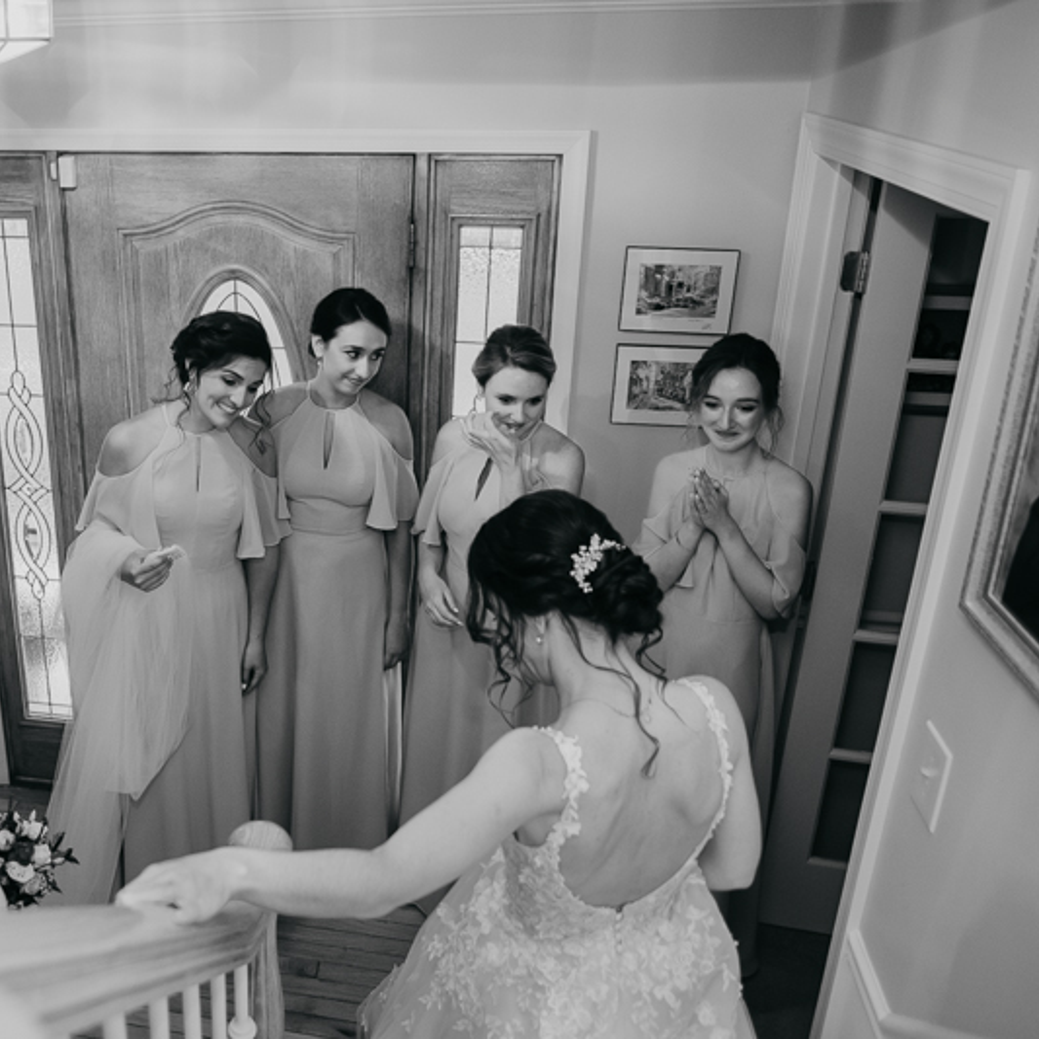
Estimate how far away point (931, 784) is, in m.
1.689
